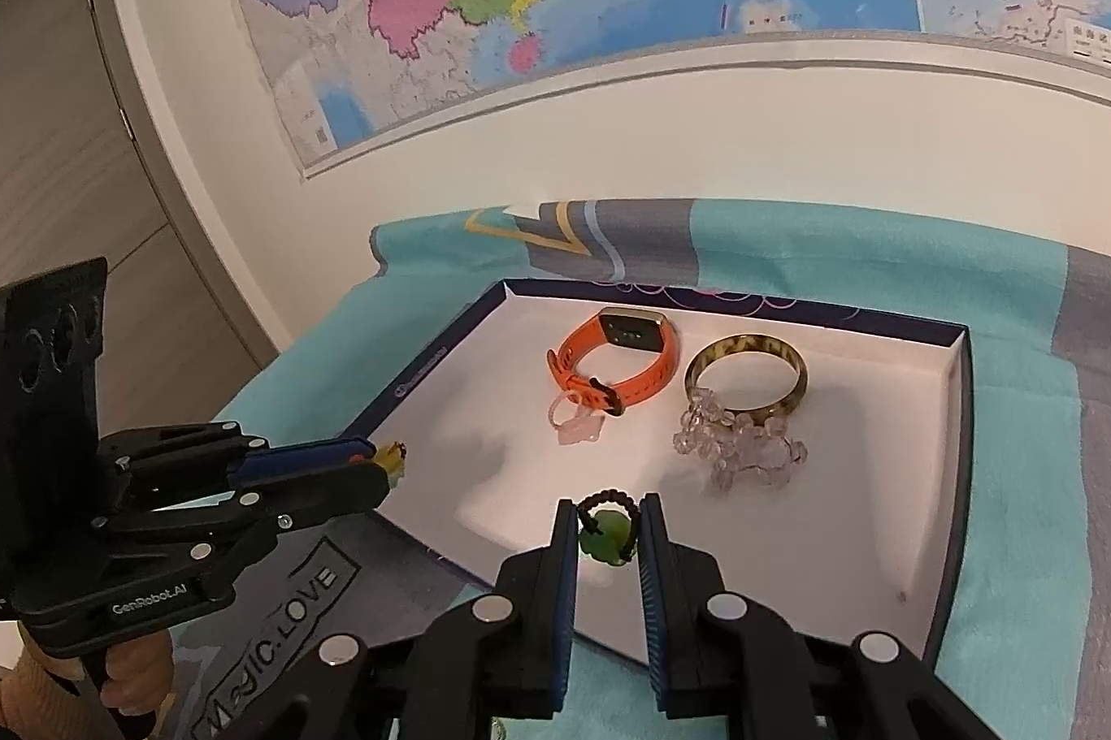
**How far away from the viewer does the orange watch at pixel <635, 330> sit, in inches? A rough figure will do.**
Roughly 11 in.

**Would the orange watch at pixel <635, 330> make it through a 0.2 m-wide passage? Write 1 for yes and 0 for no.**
1

